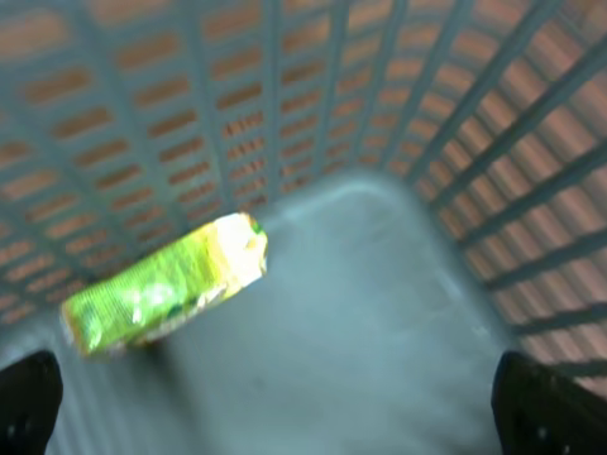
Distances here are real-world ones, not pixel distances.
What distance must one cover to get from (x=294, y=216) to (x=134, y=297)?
13.7 centimetres

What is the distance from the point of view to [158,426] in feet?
0.889

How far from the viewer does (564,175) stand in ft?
0.728

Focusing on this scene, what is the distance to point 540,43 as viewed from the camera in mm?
203

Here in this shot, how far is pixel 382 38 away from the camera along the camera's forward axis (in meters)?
0.218

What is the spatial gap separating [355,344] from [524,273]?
0.121m

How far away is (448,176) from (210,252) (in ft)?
0.567

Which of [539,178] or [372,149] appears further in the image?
[372,149]

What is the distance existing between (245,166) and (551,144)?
0.168 m

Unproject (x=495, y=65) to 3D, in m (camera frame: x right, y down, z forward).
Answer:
(0.101, -0.086, 0.226)

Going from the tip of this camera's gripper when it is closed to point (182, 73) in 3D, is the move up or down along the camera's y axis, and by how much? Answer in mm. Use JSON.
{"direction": "up", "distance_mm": 99}

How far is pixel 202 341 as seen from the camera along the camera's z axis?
292mm

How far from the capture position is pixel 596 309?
24.0 cm

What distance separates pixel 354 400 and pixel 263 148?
0.601 ft

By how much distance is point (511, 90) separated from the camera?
0.226 m

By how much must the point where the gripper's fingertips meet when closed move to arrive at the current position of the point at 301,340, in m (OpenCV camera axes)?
(0.007, 0.048, 0.205)

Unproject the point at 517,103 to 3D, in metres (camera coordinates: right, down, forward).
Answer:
(0.113, -0.066, 0.226)

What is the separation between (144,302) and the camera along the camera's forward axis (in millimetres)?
246

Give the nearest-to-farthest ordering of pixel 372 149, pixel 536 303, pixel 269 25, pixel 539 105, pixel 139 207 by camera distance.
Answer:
pixel 269 25 → pixel 539 105 → pixel 139 207 → pixel 536 303 → pixel 372 149

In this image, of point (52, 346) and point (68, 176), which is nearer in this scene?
point (68, 176)

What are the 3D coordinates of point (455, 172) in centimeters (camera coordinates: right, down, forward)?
(10.3, -3.7, 28.8)

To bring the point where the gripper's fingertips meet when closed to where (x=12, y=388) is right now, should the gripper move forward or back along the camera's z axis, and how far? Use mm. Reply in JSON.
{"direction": "back", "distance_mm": 20}

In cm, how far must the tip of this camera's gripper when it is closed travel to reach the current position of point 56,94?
12.9

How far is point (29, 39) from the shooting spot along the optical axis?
125mm

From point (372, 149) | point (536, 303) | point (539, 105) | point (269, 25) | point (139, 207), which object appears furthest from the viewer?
point (372, 149)

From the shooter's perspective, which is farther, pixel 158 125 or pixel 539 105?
pixel 539 105

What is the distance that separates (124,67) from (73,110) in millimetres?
27
